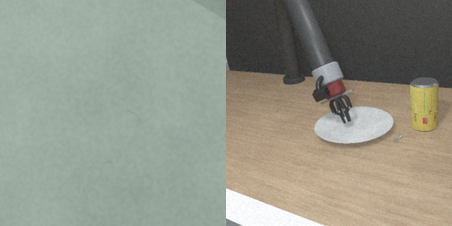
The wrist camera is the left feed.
### What is the depth value of the surface at (x=26, y=223)?
4.8in

### What is the depth value of the surface at (x=97, y=143)?
4.6in

### What is the depth value of the plate at pixel (x=163, y=126)?
4.4in

### What is the depth value of the surface at (x=20, y=221)?
4.9in

### What is the depth value of the surface at (x=83, y=95)?
4.6in

### What is the depth value of the surface at (x=26, y=22)?
4.9in

### How far away does the surface at (x=203, y=170) sit from the point where this was shot?
4.2in

### Is the surface at (x=183, y=80) at less than 3in from the camera? (yes/no)
No

